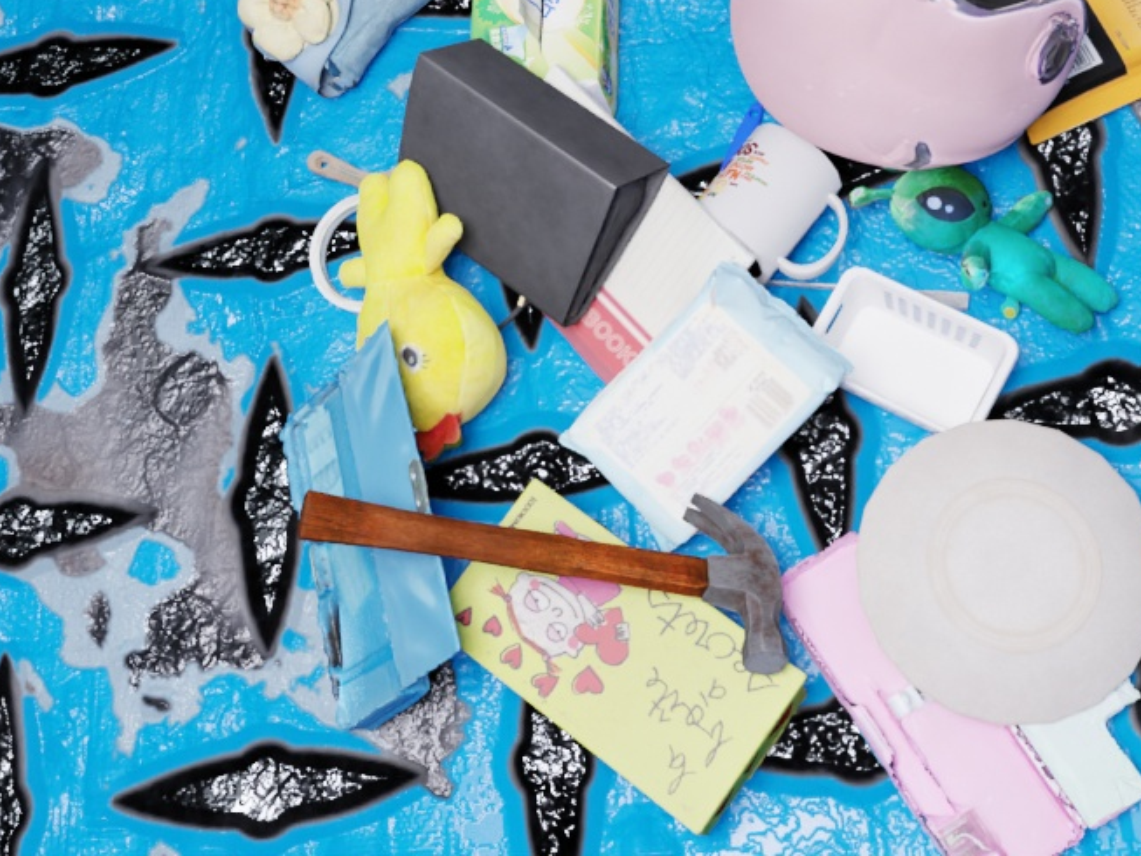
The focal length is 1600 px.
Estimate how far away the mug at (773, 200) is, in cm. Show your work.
Opposite edges: (741, 140), (839, 256)
Physical span ≈ 10.7 cm
Apparent span = √((839 − 741)² + (256 − 140)²) = 152 px
Depth = focal length × physical span ÷ apparent span = 1600 × 10.7 ÷ 152 = 112.6 cm
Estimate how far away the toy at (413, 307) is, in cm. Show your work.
Opposite edges: (367, 175), (459, 439)
Physical span ≈ 19.8 cm
Apparent span = √((459 − 367)² + (439 − 175)²) = 280 px
Depth = focal length × physical span ÷ apparent span = 1600 × 19.8 ÷ 280 = 113.1 cm
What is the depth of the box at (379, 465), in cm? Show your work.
Opposite edges: (345, 363), (412, 703)
Physical span ≈ 23.1 cm
Apparent span = √((412 − 345)² + (703 − 363)²) = 347 px
Depth = focal length × physical span ÷ apparent span = 1600 × 23.1 ÷ 347 = 106.5 cm
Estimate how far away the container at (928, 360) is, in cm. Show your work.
Opposite edges: (822, 309), (997, 396)
Physical span ≈ 13.3 cm
Apparent span = √((997 − 822)² + (396 − 309)²) = 195 px
Depth = focal length × physical span ÷ apparent span = 1600 × 13.3 ÷ 195 = 109.1 cm
